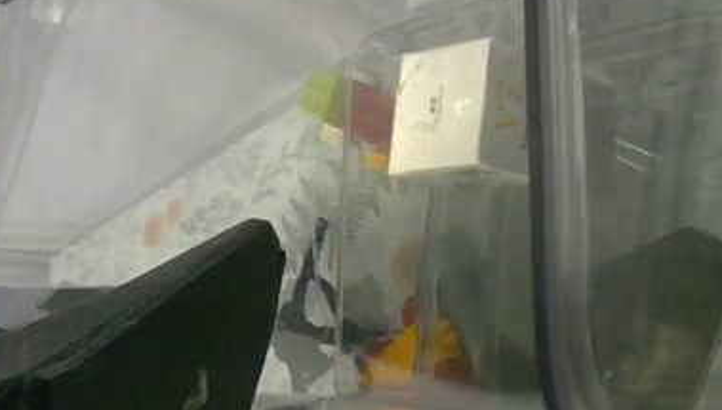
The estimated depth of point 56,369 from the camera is 8.9 centimetres.
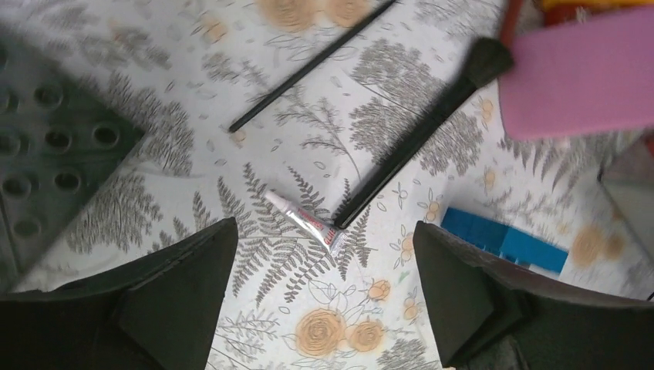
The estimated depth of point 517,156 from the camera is 29.3 centimetres.
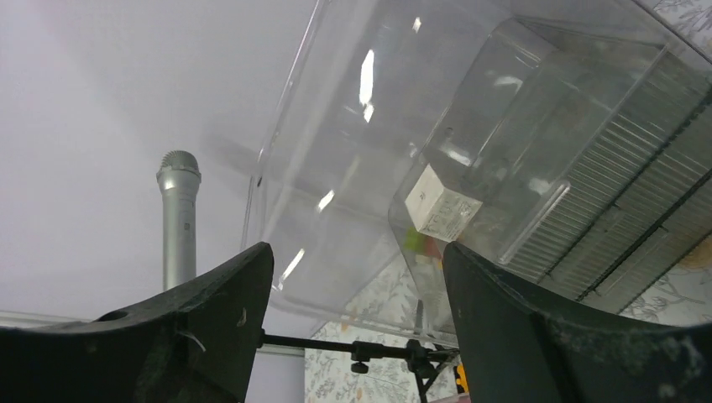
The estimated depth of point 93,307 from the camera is 78.4 centimetres.
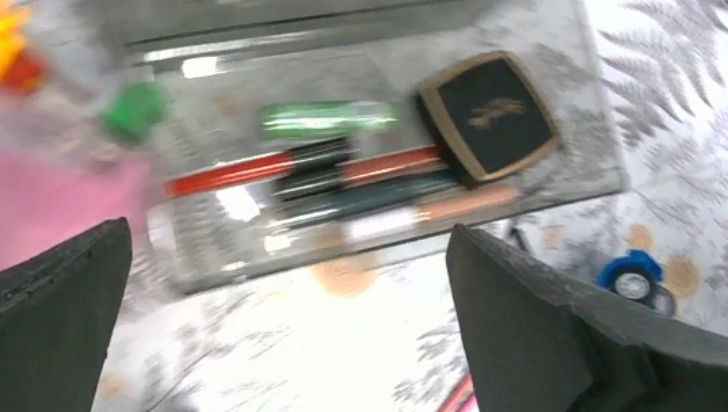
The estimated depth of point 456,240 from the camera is 15.0 centimetres.
